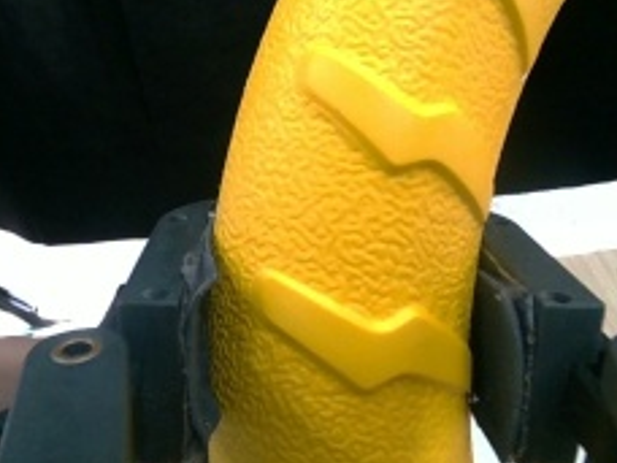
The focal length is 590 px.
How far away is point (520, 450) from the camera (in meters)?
0.082

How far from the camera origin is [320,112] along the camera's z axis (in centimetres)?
7.7

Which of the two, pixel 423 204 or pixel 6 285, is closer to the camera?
pixel 423 204

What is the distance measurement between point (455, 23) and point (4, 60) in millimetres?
1309

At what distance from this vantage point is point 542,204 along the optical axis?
136.4cm

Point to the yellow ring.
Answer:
(388, 204)

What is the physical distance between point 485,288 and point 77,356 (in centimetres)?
5.6

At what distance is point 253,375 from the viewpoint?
0.083 meters

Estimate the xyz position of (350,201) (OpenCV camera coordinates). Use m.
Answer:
(0.005, -0.004, 0.077)

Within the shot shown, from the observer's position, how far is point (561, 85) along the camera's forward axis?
1.270 meters

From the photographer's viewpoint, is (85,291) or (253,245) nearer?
(253,245)

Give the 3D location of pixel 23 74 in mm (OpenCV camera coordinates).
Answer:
(-595, -327, 1186)

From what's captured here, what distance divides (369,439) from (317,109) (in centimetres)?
4.5

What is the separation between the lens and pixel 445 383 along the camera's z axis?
0.083 meters

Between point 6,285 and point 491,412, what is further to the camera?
point 6,285

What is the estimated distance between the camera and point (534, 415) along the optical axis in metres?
0.080

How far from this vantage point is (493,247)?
9.1cm

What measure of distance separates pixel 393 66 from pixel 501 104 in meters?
0.018
